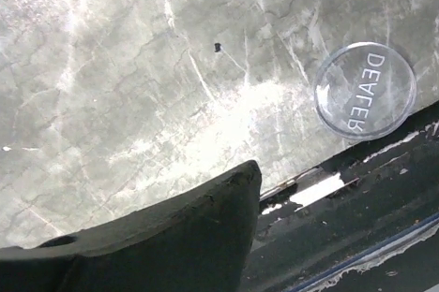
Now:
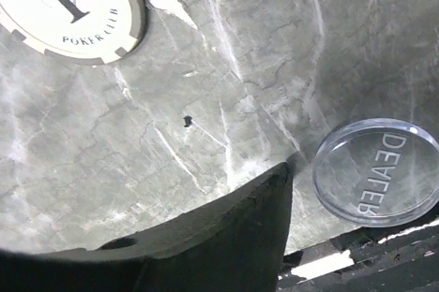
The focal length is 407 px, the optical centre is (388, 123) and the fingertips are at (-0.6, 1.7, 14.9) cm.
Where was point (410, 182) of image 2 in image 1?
[388, 98]
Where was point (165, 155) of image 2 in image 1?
[194, 81]
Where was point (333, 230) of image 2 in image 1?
[326, 152]
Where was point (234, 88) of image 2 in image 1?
[257, 17]
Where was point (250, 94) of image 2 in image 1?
[269, 23]
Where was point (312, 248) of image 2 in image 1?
[308, 173]
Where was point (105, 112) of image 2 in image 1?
[150, 40]
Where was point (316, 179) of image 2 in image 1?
[316, 98]
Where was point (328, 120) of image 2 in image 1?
[327, 44]
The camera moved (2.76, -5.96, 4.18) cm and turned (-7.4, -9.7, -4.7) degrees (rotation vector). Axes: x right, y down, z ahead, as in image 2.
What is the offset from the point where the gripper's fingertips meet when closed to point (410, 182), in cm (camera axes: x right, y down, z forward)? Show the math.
Match in image 1: (388, 98)
Lens distortion: small
Corrected for the turn = (388, 98) rotated by (7.4, 9.7, 4.7) degrees = (463, 47)
Parallax in y = 47 - 182 = -135 px
Pixels from centre = 47 - 123 = -76 px
Depth = (focal length × move down - pixels from centre × move ahead) / parallax = (407 × (-5.96) - (-76) × 4.18) / (-135) = (-2425.72 - (-317.68)) / (-135) = -2108.04 / (-135) = 15.6 cm
Right of the camera = (x - centre x) × depth / focal length = (410 - 388) × 15.6 / 407 = 0.8 cm
Down from the camera = (y - centre y) × depth / focal length = (182 - 123) × 15.6 / 407 = 2.3 cm
From the fingertips = (right, down, depth) - fingertips = (0.8, 2.3, 15.6) - (-0.6, 1.7, 14.9) = (1.4, 0.6, 0.7) cm
Would the fingertips close on that exact spot? yes
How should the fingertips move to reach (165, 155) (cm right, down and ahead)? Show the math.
Match in image 1: (194, 81)
Lens distortion: small
Corrected for the turn = (194, 81) rotated by (7.4, 9.7, 4.7) degrees = (275, 19)
Parallax in y = 19 - 155 = -136 px
Pixels from centre = 19 - 123 = -104 px
Depth = (focal length × move down - pixels from centre × move ahead) / parallax = (407 × (-5.96) - (-104) × 4.18) / (-136) = (-2425.72 - (-434.72)) / (-136) = -1991 / (-136) = 14.6 cm
Right of the camera = (x - centre x) × depth / focal length = (165 - 388) × 14.6 / 407 = -8.0 cm
Down from the camera = (y - centre y) × depth / focal length = (155 - 123) × 14.6 / 407 = 1.1 cm
From the fingertips = (right, down, depth) - fingertips = (-8.0, 1.1, 14.6) - (-0.6, 1.7, 14.9) = (-7.4, -0.6, -0.3) cm
Would the fingertips close on that exact spot? no
